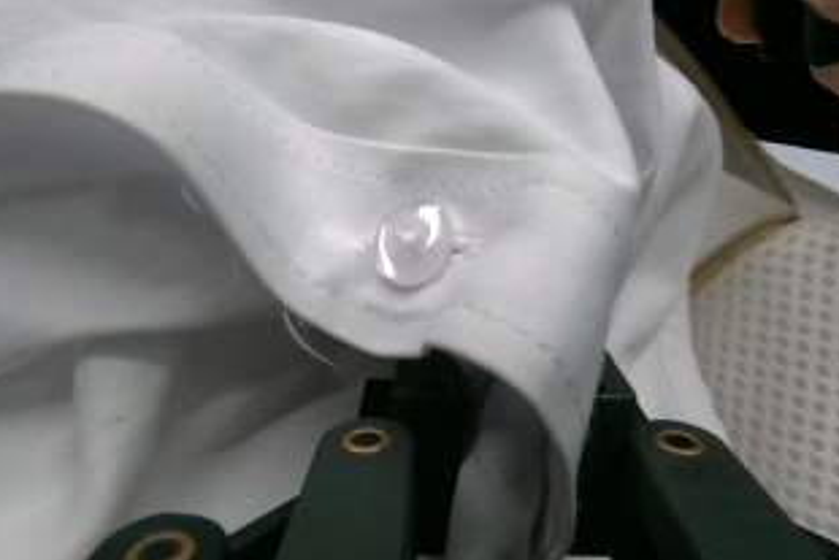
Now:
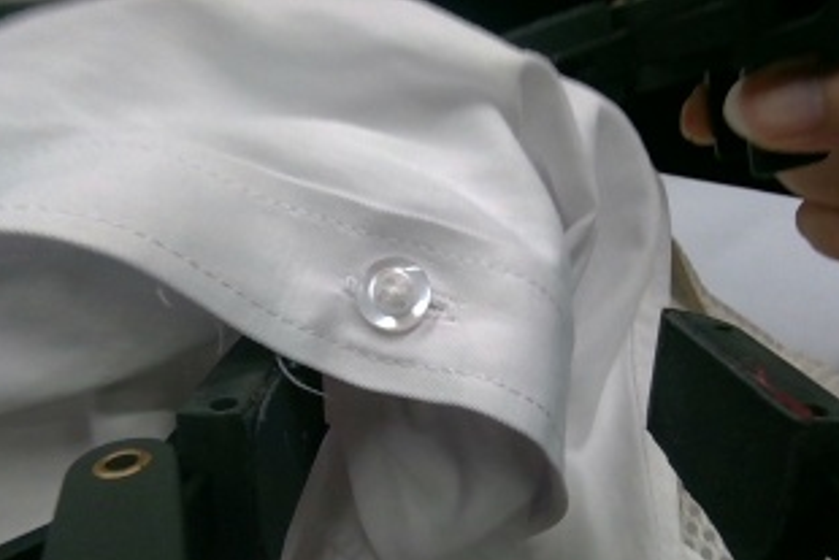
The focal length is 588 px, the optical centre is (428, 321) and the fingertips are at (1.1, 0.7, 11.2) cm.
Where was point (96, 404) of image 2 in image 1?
[83, 355]
